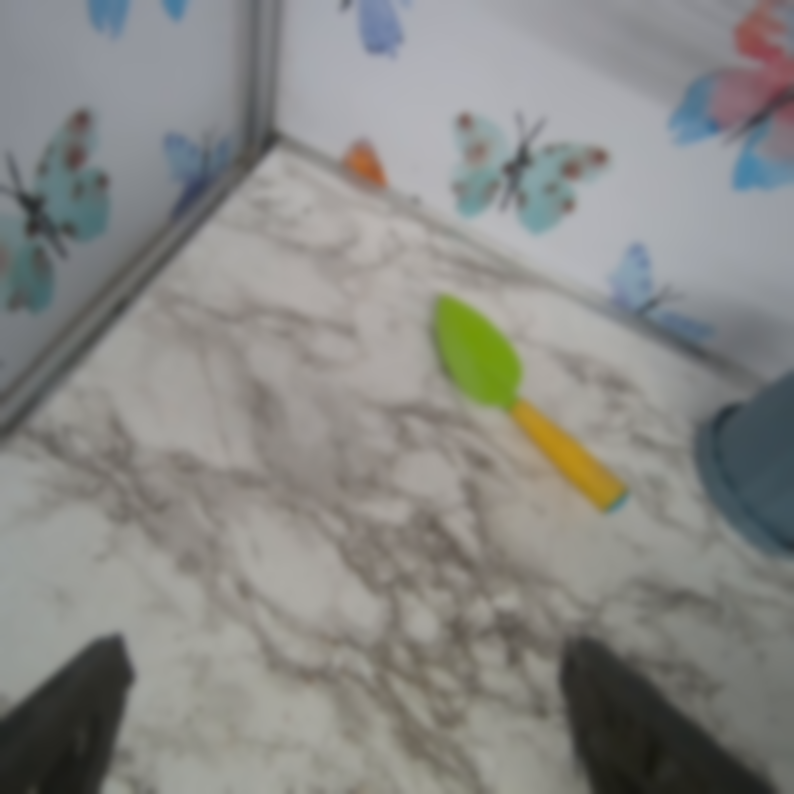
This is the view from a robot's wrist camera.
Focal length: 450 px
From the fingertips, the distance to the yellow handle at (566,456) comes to 311 mm.
